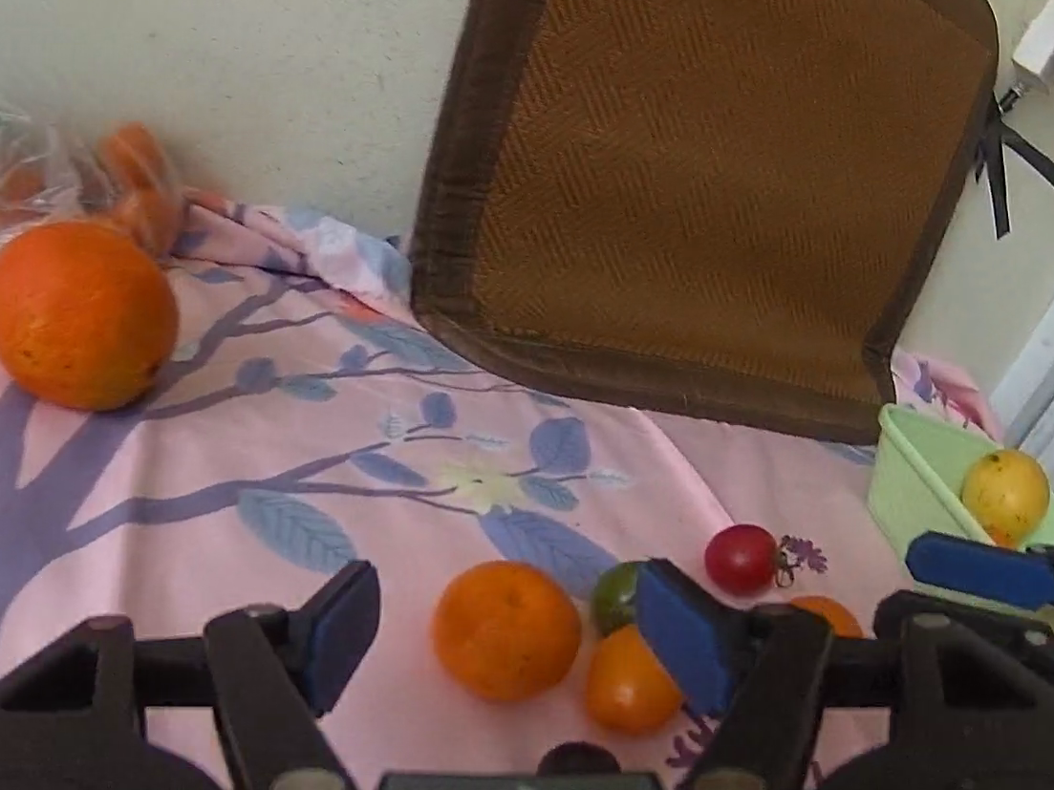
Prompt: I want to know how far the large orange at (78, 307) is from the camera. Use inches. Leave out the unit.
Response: 7.6

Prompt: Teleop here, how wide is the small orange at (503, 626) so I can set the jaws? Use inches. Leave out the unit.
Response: 1.6

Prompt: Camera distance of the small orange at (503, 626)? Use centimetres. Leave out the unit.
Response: 18.3

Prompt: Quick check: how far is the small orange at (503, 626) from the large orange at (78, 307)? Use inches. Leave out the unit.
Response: 6.4

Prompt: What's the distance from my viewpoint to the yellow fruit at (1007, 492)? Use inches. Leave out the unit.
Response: 14.6

